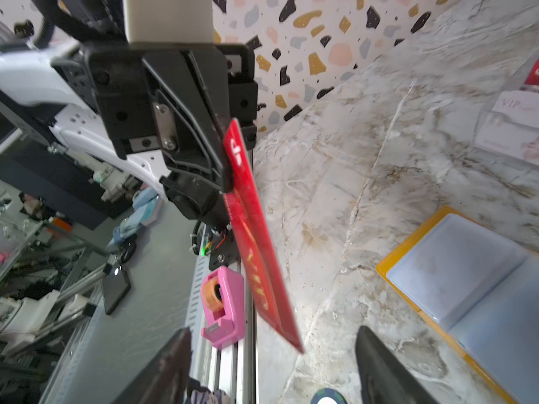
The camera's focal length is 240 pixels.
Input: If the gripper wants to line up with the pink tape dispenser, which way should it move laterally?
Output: Left
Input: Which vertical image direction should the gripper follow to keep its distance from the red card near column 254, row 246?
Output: Down
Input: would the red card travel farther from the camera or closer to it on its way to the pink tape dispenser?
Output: Farther
